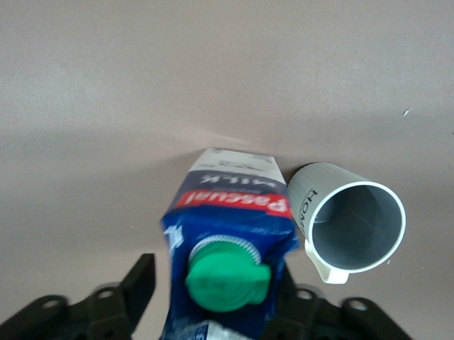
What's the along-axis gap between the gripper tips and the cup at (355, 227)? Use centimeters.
11.8 centimeters
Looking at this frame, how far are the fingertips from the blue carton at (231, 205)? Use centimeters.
5.3 centimeters
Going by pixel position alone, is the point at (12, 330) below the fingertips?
yes
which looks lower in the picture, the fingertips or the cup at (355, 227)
the fingertips
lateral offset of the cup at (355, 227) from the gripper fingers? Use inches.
5.5 inches to the right
